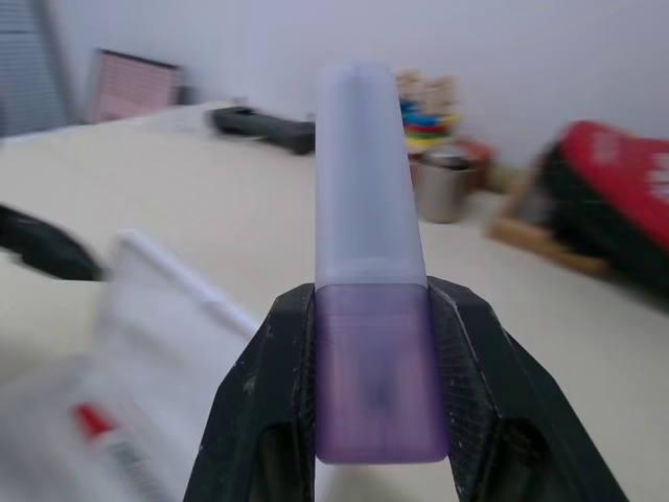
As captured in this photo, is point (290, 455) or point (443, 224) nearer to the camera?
point (290, 455)

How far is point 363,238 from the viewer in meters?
0.098

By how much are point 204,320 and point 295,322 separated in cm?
15.2

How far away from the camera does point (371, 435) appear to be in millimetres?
76

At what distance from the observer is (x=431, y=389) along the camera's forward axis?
80 mm

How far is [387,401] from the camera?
78 millimetres

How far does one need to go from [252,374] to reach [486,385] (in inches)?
1.42

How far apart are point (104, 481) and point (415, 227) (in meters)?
0.221

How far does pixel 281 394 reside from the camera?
0.202 feet

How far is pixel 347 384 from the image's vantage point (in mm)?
80

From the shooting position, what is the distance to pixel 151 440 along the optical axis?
0.235 metres

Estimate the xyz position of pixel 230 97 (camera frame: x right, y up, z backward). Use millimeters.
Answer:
(-220, 343, -916)

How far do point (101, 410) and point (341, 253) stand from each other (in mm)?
230

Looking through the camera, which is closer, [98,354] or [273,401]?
[273,401]

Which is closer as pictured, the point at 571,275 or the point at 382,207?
the point at 382,207

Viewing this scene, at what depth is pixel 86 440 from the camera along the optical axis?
23.3 cm

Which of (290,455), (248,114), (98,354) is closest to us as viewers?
(290,455)

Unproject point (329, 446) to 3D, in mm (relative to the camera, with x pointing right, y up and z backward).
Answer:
(0, -36, -76)

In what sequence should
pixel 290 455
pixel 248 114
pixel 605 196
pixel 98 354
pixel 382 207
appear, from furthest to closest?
pixel 248 114
pixel 605 196
pixel 98 354
pixel 382 207
pixel 290 455

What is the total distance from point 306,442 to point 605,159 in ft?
1.492

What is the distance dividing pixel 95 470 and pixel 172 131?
664 millimetres

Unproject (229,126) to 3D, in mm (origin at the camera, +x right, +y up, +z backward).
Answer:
(-180, 227, -744)

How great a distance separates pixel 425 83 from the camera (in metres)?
0.591
